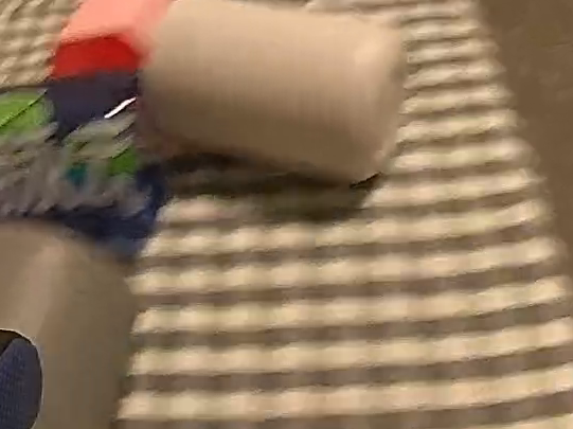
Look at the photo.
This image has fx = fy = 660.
If the photo were rotated a quarter turn counterclockwise, would the pink-red box located at [117, 13] end up nearer the top or bottom?
Answer:
bottom
If only the right half of the picture were kept, would the part of the pink-red box located at [117, 13] be cropped out?
Answer:
yes
